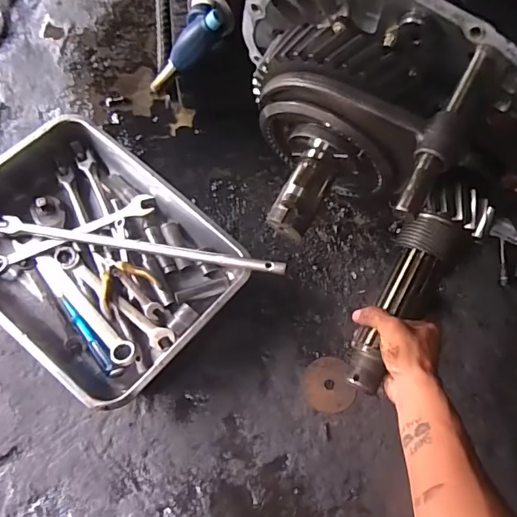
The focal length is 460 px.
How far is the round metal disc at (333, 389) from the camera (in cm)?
66.1
